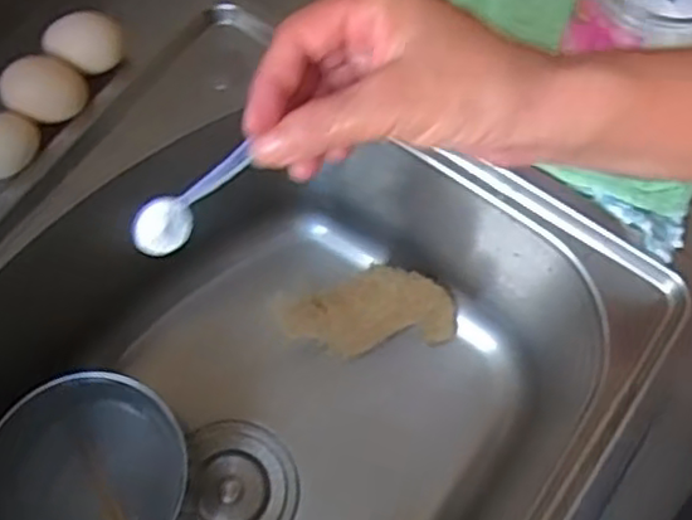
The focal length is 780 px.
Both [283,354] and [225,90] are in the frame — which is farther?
[283,354]

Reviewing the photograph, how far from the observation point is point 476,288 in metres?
0.657

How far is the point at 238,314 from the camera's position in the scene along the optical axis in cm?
69.3

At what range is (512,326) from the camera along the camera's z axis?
621mm

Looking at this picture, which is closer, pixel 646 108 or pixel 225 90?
pixel 646 108

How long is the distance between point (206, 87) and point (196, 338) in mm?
236

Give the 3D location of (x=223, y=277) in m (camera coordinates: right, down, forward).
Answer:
(-0.107, 0.015, 0.685)

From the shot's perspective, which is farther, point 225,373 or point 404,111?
point 225,373

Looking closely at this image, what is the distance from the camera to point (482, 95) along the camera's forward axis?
0.973 feet

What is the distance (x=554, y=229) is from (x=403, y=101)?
0.791 feet

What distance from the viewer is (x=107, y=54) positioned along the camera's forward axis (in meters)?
0.523

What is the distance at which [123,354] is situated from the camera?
66.6cm

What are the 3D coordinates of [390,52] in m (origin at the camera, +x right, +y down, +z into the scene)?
(0.018, -0.082, 0.307)

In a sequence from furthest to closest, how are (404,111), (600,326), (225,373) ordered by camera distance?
(225,373) → (600,326) → (404,111)

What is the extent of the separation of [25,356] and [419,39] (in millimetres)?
467

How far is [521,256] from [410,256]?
135 millimetres

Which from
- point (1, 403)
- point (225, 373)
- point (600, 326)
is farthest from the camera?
point (225, 373)

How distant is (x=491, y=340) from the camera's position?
25.13 inches

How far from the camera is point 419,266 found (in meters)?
0.665

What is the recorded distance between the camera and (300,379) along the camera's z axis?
2.338 ft

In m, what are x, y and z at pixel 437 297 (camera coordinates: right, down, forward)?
(0.075, 0.031, 0.648)

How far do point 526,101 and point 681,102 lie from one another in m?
0.061

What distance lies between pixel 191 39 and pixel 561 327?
1.082ft
